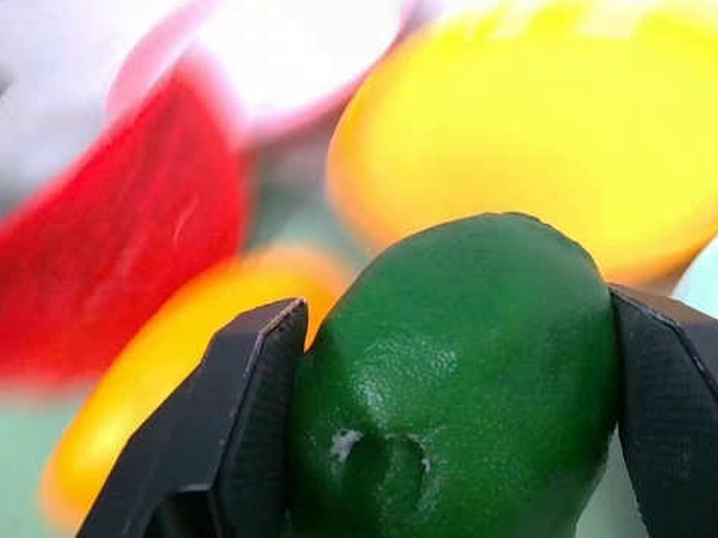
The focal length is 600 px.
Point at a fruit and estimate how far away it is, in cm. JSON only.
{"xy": [452, 416], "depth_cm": 7.4}
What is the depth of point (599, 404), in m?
0.085
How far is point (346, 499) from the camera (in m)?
0.075
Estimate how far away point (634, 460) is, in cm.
8.6
